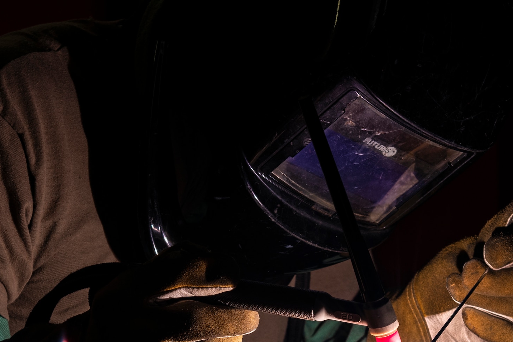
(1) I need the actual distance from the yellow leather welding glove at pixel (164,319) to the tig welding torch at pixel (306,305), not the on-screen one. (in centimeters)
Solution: Around 10.7 cm.
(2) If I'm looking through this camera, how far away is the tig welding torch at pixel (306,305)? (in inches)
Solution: Roughly 15.6 in.
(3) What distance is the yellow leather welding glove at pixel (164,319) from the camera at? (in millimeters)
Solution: Somewhere near 420 mm.
